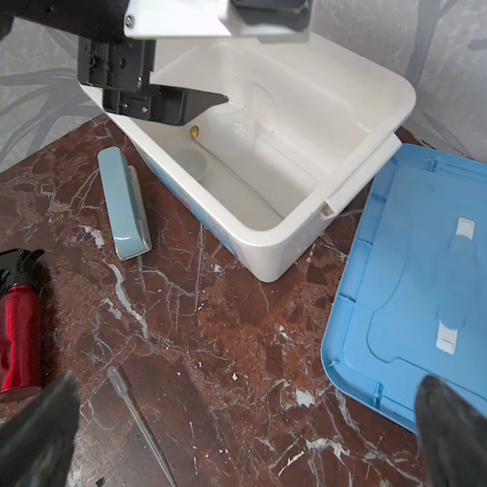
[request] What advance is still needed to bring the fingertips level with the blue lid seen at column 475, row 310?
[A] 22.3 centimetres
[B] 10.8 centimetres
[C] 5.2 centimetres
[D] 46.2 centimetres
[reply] A
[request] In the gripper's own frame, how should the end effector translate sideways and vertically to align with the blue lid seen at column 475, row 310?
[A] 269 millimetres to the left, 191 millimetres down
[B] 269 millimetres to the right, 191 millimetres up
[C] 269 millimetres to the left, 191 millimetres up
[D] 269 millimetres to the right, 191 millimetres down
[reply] D
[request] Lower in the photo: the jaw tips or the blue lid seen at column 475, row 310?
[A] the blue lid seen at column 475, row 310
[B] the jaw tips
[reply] B
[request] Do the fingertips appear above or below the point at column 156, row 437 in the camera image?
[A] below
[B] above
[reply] B
